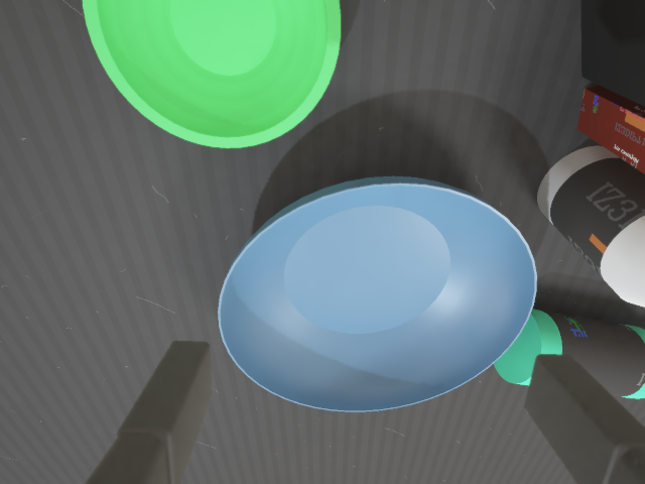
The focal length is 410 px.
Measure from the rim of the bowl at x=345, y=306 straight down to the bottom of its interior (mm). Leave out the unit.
38

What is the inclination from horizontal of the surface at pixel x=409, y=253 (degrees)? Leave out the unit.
0

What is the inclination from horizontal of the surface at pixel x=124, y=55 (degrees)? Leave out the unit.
54

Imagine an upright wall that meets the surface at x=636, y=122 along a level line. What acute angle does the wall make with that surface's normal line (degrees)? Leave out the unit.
90

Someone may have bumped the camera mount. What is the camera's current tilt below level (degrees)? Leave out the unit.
54

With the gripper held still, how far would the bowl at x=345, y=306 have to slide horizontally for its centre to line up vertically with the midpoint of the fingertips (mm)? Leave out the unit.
80

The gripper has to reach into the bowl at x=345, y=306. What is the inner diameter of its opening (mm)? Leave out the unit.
171

